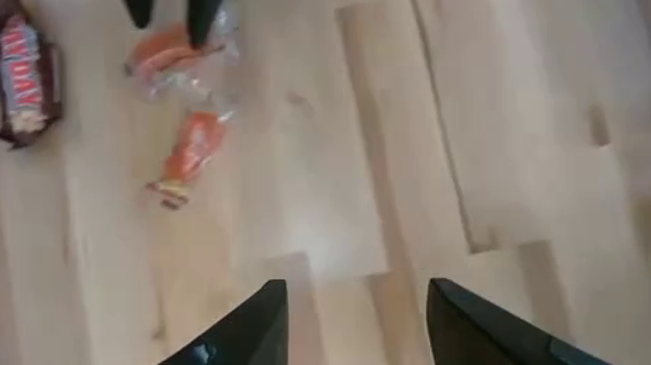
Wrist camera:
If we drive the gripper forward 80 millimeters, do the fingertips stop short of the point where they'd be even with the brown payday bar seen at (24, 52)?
yes
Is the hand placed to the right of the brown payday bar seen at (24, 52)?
yes
